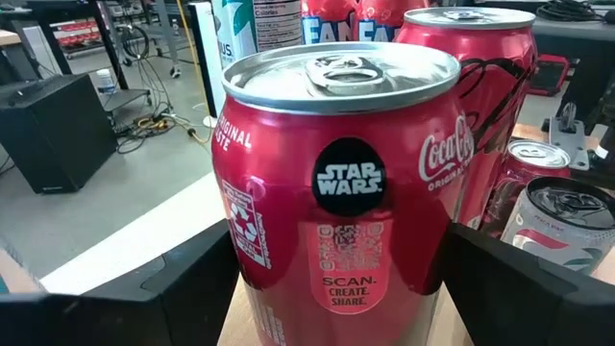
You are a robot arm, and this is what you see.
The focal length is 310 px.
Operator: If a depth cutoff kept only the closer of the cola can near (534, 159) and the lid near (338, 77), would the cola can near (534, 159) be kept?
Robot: no
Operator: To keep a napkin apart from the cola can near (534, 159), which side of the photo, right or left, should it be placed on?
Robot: left
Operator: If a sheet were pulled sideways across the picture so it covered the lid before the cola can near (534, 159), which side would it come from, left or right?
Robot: left
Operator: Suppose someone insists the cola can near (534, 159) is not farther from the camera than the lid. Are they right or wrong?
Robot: wrong
